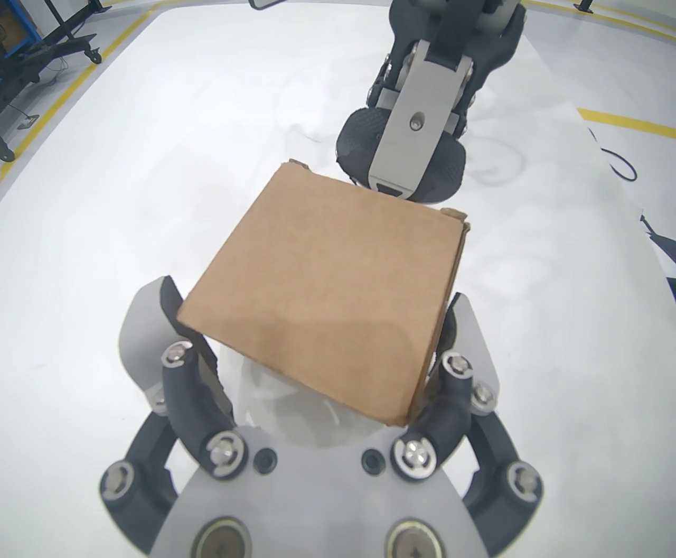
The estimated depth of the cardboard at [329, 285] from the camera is 3.4 inches.
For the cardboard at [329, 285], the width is 3.3 inches.
